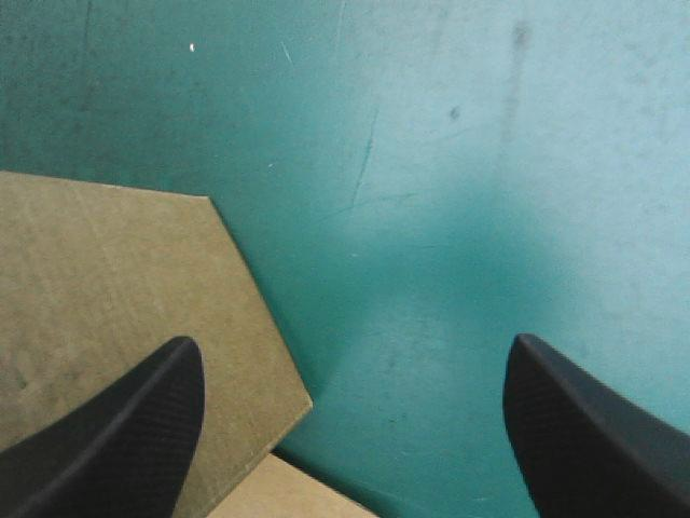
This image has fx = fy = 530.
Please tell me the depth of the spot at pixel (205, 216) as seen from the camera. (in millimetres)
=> Its depth is about 231 millimetres.
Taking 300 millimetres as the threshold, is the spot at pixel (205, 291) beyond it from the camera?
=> no
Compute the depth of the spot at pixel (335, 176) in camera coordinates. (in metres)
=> Maybe 0.229 metres.
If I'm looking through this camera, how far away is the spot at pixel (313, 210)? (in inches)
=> Maybe 9.2 inches.
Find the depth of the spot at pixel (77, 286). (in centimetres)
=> 14.6 centimetres, roughly.
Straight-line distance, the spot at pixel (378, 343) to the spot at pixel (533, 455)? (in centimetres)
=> My estimate is 12.6 centimetres.
